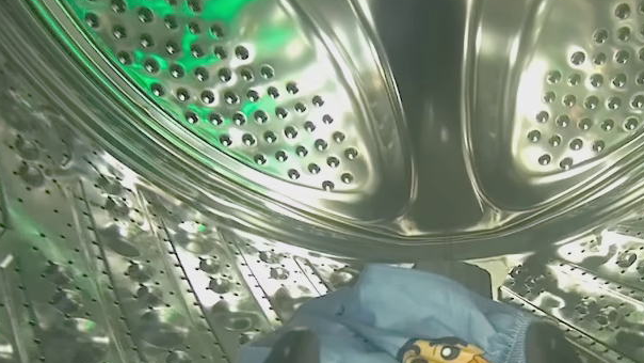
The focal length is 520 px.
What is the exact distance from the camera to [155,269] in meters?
0.35

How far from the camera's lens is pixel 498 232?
1.285ft

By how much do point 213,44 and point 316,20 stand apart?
72mm

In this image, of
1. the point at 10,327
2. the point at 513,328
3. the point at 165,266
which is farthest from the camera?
the point at 165,266

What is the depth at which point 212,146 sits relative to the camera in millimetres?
416

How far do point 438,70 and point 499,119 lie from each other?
0.182 feet

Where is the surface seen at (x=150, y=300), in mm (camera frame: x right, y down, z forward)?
(-102, 73, 334)

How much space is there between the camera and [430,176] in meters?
0.39

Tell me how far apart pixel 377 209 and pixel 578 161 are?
0.15 meters

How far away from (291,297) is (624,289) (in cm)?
22.3

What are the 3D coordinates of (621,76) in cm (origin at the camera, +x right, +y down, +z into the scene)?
(19.7, -7.3, 33.3)

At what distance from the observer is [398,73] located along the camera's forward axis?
1.154 feet

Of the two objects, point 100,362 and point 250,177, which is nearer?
point 100,362

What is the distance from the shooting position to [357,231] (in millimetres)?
415

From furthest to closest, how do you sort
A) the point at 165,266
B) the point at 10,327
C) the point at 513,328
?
the point at 165,266 > the point at 10,327 > the point at 513,328

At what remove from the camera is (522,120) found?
0.36 metres

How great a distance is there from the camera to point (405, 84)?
35.5 cm

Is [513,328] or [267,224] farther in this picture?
[267,224]

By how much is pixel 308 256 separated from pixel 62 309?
16.1cm

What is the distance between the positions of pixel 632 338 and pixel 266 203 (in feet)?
0.91

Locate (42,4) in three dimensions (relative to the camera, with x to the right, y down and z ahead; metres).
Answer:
(-0.169, -0.105, 0.383)

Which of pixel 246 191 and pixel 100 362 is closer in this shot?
pixel 100 362

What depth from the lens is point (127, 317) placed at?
31.9cm
